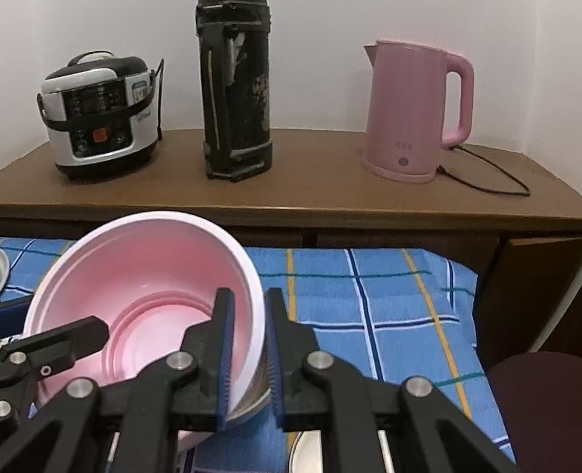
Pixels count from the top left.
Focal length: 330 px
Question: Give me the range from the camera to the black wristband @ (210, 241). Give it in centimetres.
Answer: No black wristband in view

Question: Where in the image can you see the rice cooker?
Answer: (100, 131)

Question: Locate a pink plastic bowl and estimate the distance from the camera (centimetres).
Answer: (159, 278), 17 cm

